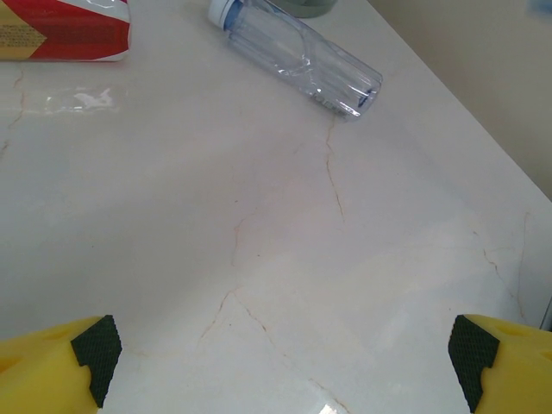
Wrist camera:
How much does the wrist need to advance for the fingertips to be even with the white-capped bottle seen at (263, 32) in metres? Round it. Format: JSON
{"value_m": 0.29}
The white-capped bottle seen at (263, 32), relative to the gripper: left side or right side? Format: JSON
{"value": "left"}
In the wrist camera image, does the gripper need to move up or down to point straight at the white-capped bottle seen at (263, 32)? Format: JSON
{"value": "up"}
